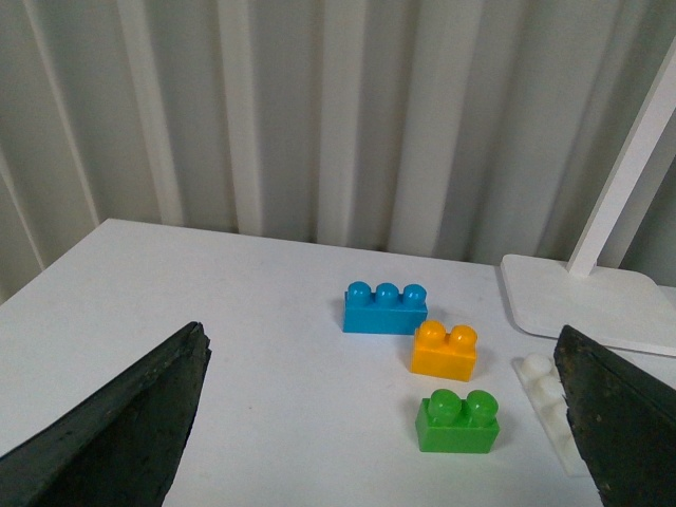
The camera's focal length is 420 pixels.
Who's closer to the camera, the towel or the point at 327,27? Towel not found.
